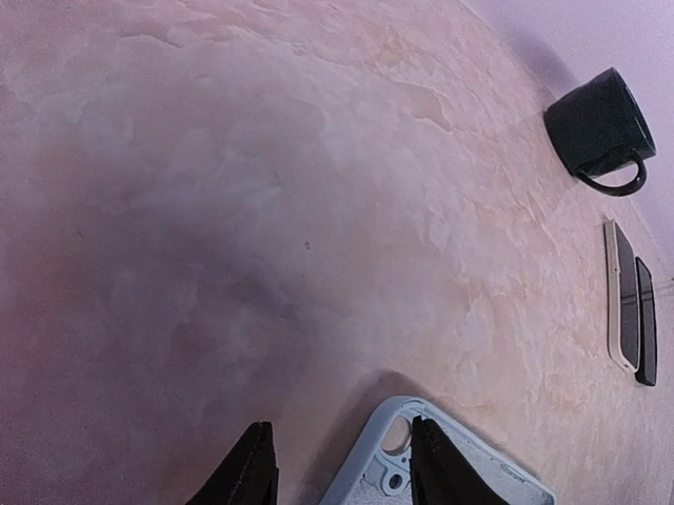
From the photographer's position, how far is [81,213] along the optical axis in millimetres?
96

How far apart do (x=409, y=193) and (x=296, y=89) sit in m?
0.070

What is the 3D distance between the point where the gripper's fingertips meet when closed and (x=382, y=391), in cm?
4.4

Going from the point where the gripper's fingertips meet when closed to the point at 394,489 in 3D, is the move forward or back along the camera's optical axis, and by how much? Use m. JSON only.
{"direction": "forward", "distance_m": 0.029}

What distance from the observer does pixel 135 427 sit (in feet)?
0.291

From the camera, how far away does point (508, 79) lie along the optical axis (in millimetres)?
281

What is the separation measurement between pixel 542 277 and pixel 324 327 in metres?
0.166

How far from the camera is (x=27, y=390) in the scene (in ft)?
0.244

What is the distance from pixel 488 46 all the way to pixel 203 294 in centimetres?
31.6

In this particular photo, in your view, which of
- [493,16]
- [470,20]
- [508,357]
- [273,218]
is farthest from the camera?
[493,16]

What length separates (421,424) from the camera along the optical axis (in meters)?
0.086

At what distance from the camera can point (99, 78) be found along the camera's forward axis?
4.20 inches

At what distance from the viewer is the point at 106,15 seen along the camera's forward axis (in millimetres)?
112

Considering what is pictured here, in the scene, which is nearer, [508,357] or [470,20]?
[508,357]

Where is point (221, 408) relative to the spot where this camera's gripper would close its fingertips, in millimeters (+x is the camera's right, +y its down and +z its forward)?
(-37, -3, 10)

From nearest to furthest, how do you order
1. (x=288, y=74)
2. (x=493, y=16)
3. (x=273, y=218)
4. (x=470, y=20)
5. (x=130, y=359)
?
(x=130, y=359) → (x=273, y=218) → (x=288, y=74) → (x=470, y=20) → (x=493, y=16)

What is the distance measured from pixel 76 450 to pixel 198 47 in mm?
153

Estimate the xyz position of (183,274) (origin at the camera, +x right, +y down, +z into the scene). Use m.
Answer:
(-0.048, 0.006, 0.109)

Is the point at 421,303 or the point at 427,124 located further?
the point at 427,124

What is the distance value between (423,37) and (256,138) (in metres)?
0.166

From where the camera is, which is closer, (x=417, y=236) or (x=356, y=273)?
(x=356, y=273)

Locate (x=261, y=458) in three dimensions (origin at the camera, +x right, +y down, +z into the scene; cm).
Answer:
(-1.9, 5.0, 8.0)

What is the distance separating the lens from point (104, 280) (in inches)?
3.76

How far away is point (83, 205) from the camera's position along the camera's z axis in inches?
3.81

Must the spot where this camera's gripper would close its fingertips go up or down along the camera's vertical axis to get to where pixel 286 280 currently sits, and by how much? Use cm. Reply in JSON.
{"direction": "up", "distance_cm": 4.1}

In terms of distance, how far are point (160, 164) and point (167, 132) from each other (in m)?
0.013

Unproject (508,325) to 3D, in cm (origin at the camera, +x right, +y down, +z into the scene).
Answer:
(9.2, 3.9, 18.5)
